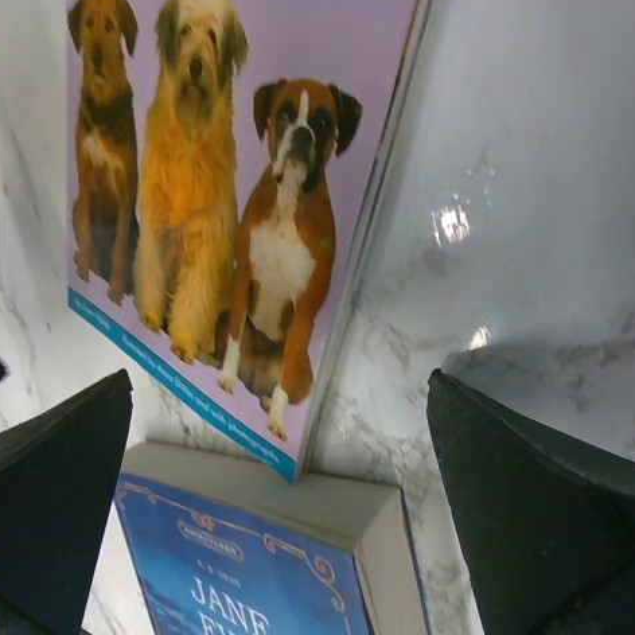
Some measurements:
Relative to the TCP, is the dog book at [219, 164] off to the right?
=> nope
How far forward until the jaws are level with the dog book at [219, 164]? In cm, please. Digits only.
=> 6.5
